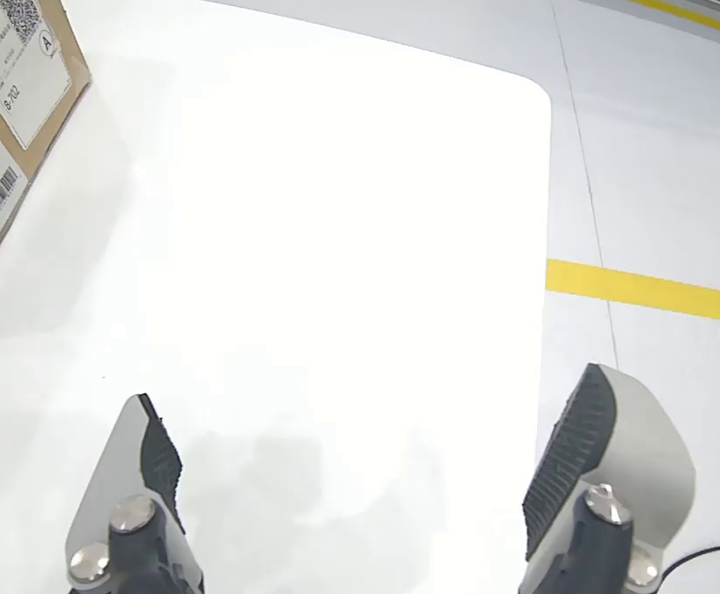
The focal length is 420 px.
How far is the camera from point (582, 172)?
1.20 m

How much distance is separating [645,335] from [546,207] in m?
0.82

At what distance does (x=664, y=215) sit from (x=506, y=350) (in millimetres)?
1194

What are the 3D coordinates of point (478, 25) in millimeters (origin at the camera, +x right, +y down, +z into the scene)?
(403, -931, 1511)

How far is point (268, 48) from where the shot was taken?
384 millimetres

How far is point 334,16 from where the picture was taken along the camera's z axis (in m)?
1.48

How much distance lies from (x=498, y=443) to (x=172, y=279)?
0.21m

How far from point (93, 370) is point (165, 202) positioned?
4.69 inches

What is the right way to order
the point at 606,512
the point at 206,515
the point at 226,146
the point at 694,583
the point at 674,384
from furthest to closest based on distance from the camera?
the point at 674,384 > the point at 694,583 > the point at 226,146 > the point at 206,515 > the point at 606,512

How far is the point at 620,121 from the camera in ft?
4.35

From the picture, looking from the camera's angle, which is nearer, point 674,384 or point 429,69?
point 429,69

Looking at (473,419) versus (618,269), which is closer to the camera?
(473,419)

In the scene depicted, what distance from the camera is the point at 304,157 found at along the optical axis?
323mm

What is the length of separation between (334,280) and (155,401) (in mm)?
122

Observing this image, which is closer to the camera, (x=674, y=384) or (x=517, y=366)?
(x=517, y=366)

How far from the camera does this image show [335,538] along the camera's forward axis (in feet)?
0.65

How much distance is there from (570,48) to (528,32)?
15.8 cm

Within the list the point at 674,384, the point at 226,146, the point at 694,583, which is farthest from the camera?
the point at 674,384

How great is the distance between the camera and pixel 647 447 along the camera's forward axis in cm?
7.3

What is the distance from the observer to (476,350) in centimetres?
25.5

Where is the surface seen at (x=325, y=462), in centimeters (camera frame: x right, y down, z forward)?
(-2.0, 8.7, 21.6)

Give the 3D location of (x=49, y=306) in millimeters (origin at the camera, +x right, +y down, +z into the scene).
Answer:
(-180, 6, 249)

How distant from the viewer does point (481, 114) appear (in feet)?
1.20
